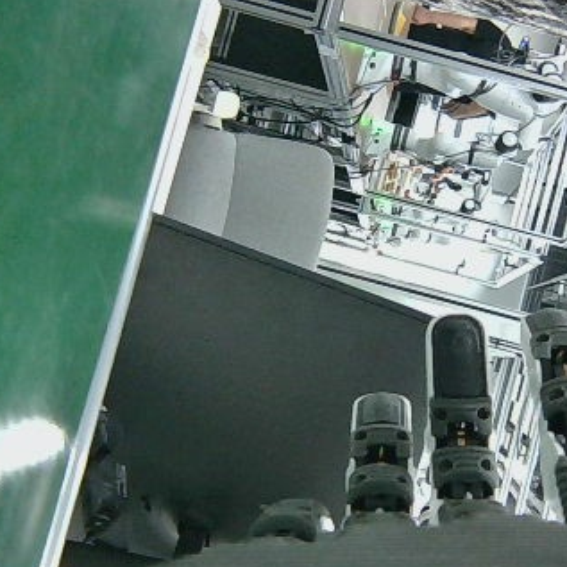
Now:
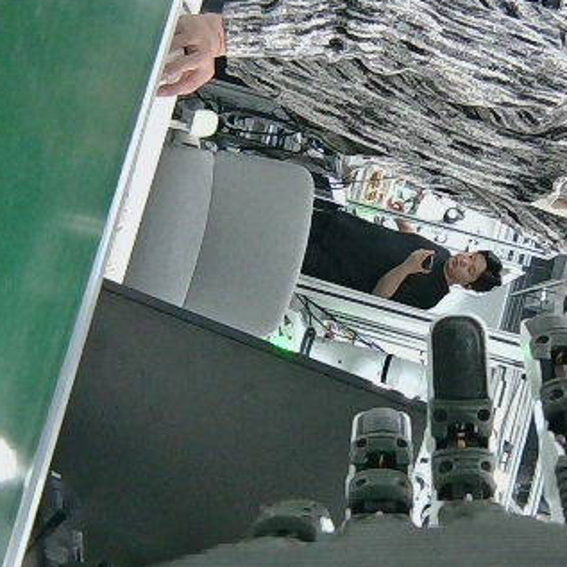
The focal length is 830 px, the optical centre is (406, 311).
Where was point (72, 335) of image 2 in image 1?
[149, 204]
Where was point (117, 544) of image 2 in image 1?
[160, 476]
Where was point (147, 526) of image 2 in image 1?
[189, 456]
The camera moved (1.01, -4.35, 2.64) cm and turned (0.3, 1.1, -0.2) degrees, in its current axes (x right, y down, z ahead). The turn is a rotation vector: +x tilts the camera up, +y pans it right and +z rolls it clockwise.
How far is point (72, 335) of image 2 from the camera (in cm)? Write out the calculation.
In image 1: (149, 204)
Lens distortion: small
Corrected for the turn = (149, 204) rotated by (-0.3, -1.1, 0.2) degrees = (132, 207)
Shift in y = 207 − 335 = -128 px
Pixels from centre = 207 − 311 = -104 px
Depth = (focal length × move down − pixels from centre × move ahead) ÷ shift = (830 × (-4.35) − (-104) × 2.64) ÷ (-128) = (-3610.5 − (-274.56)) ÷ (-128) = -3335.94 ÷ (-128) = 26.1 cm
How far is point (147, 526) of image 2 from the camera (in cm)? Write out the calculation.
In image 1: (189, 456)
Lens distortion: small
Corrected for the turn = (189, 456) rotated by (-0.3, -1.1, 0.2) degrees = (171, 460)
Shift in y = 460 − 526 = -66 px
Pixels from centre = 460 − 311 = 149 px
Depth = (focal length × move down − pixels from centre × move ahead) ÷ shift = (830 × (-4.35) − 149 × 2.64) ÷ (-66) = (-3610.5 − 393.36) ÷ (-66) = -4003.86 ÷ (-66) = 60.7 cm
